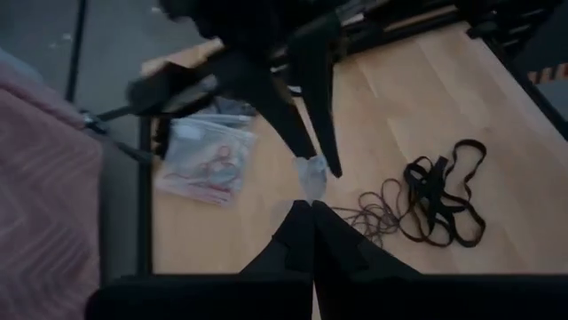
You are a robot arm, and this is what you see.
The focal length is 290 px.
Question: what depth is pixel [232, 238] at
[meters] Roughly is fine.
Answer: 0.49 m.

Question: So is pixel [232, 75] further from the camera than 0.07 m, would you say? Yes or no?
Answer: Yes.

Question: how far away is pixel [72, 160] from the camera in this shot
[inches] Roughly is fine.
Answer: 45 in.

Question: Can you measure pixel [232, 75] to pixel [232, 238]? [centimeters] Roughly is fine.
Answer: 39 cm.

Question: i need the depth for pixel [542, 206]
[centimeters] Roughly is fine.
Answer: 42 cm.

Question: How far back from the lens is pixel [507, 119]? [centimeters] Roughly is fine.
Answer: 49 cm.

